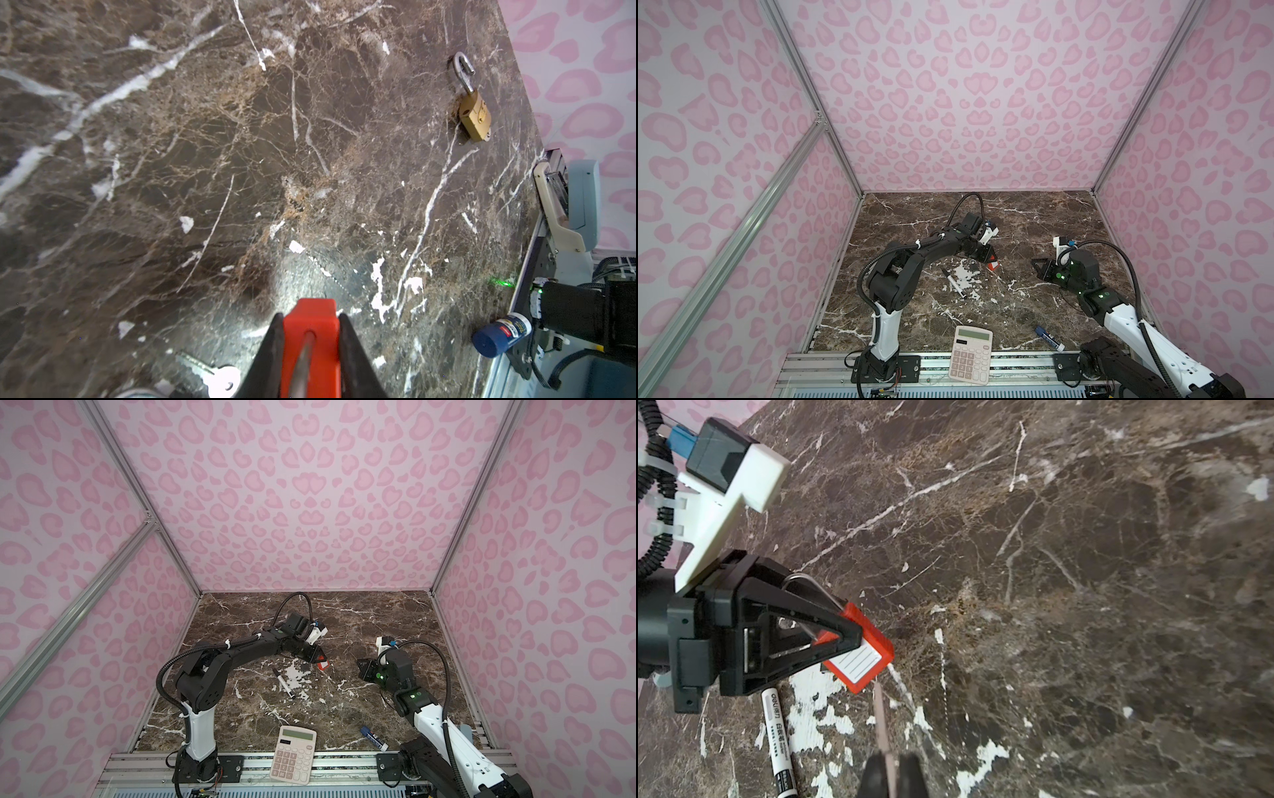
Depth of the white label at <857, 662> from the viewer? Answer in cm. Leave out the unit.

24.1

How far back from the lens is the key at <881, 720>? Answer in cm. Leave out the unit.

27.1

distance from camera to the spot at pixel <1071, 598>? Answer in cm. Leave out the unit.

23.5

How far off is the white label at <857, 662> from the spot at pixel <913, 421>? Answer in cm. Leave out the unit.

23.5

